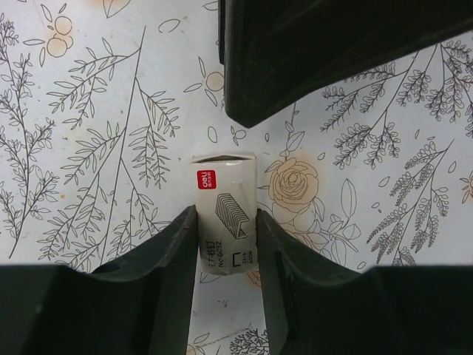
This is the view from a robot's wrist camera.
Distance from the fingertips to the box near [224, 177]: 0.028 m.
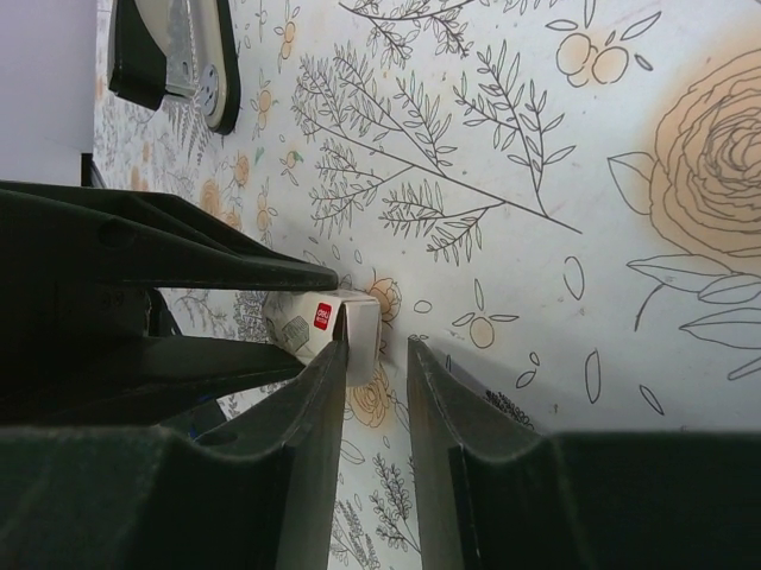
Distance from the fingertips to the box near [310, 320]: 0.028 m.
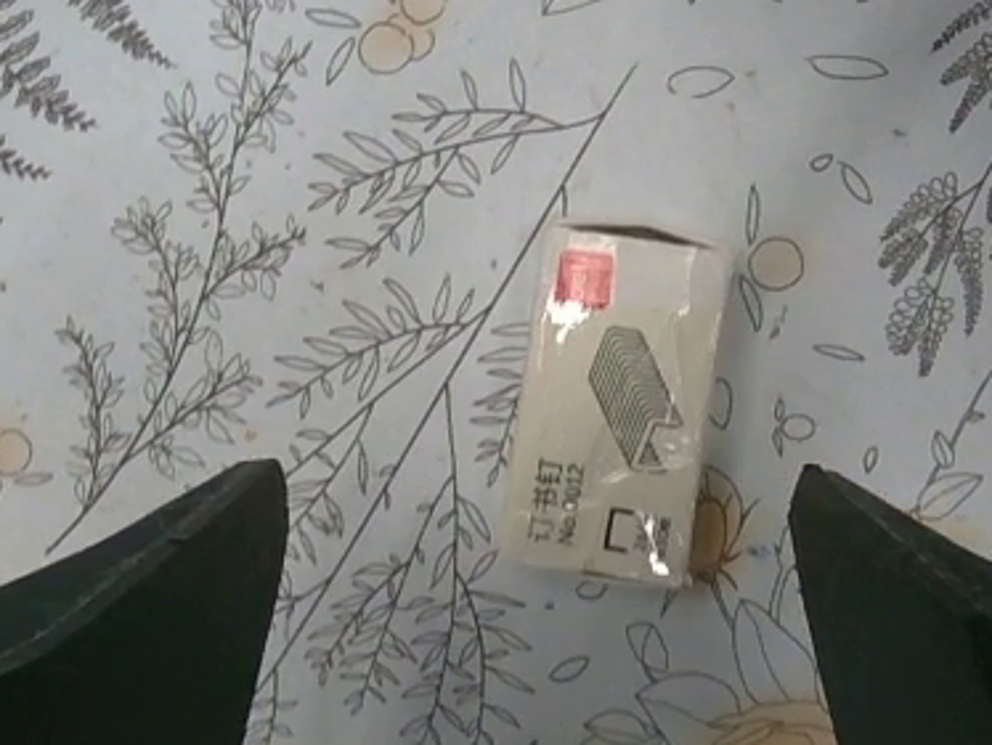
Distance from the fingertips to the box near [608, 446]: 0.019 m.
